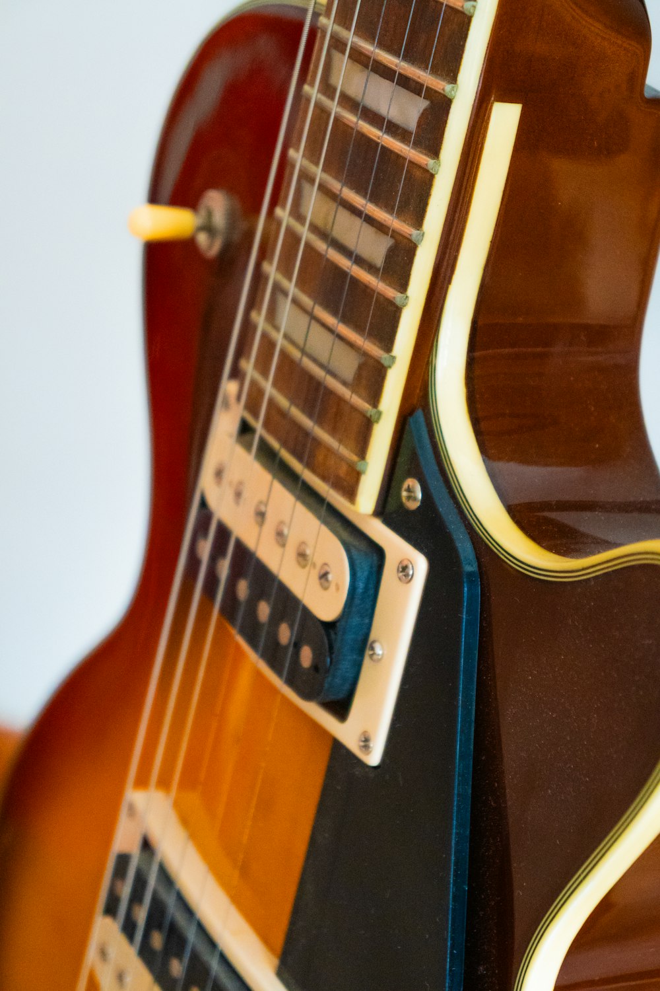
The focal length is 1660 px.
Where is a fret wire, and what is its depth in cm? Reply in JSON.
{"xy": [373, 132], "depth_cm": 45.6}
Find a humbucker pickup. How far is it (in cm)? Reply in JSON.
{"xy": [306, 585], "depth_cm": 47.9}
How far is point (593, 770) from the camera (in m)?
0.404
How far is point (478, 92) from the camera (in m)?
0.425
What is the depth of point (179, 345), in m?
0.581
